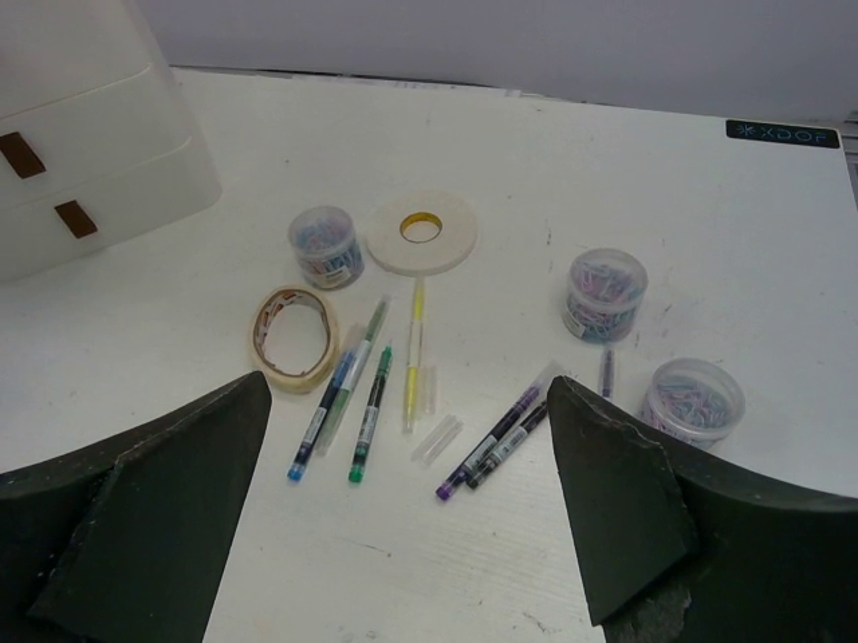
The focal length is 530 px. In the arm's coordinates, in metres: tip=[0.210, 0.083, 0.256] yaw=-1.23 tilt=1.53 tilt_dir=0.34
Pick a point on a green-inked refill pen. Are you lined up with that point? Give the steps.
Green-inked refill pen: at (331, 422)
Where the gripper would land, going straight down: (457, 574)
Gap right in the picture ≈ -0.094 m
Gap up in the picture ≈ 0.110 m
Picture right, in the arm's axes = (cos(yaw), sin(yaw)) = (cos(-1.23), sin(-1.23)) = (0.334, -0.942)
Picture up, in the arm's axes = (-sin(yaw), cos(yaw)) = (0.942, 0.334)
Move = gap right · picture right + gap up · picture up = -0.094 · (0.334, -0.942) + 0.110 · (0.942, 0.334) = (0.072, 0.125) m
Target = tip + move = (0.210, 0.083) + (0.072, 0.125) = (0.282, 0.208) m
Length of the move = √(0.072² + 0.125²) = 0.144 m
Lined up (within 0.02 m)? 0.144 ≥ 0.02, so no
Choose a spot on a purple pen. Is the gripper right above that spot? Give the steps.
Purple pen: at (465, 469)
Where the gripper would land, going straight down: (457, 574)
Gap right in the picture ≈ 0.009 m
Gap up in the picture ≈ 0.068 m
Picture right, in the arm's axes = (cos(yaw), sin(yaw)) = (cos(-1.23), sin(-1.23)) = (0.334, -0.942)
Picture up, in the arm's axes = (-sin(yaw), cos(yaw)) = (0.942, 0.334)
Move = gap right · picture right + gap up · picture up = 0.009 · (0.334, -0.942) + 0.068 · (0.942, 0.334) = (0.067, 0.014) m
Target = tip + move = (0.210, 0.083) + (0.067, 0.014) = (0.277, 0.097) m
Length of the move = √(0.067² + 0.014²) = 0.068 m
Lined up (within 0.02 m)? 0.068 ≥ 0.02, so no
